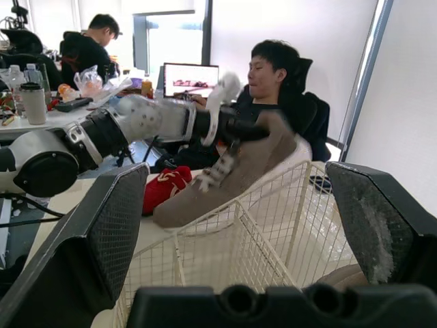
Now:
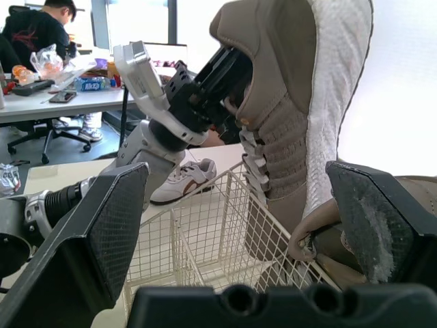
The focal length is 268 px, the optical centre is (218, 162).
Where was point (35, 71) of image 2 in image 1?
[78, 89]
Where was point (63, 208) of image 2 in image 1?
hidden
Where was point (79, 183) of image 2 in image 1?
hidden
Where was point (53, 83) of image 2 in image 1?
[91, 100]
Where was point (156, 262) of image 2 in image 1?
hidden
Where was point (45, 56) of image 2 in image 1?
[87, 76]
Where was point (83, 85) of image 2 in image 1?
hidden
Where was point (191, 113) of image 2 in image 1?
moved
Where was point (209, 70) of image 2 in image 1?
moved
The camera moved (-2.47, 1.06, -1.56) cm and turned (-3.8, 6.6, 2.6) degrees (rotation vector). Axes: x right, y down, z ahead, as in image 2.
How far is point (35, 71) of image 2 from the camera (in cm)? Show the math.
In image 1: (78, 89)
Lens distortion: small
Corrected for the turn = (78, 89) rotated by (3.8, -6.6, -2.6) degrees = (28, 71)
Parallax in x = 28 − 35 = -7 px, too small to triangulate
Depth by eye ≈ 137.5 cm
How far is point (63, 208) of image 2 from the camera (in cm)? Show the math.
In image 1: hidden, so can't triangulate
Depth by eye ≈ 27.6 cm
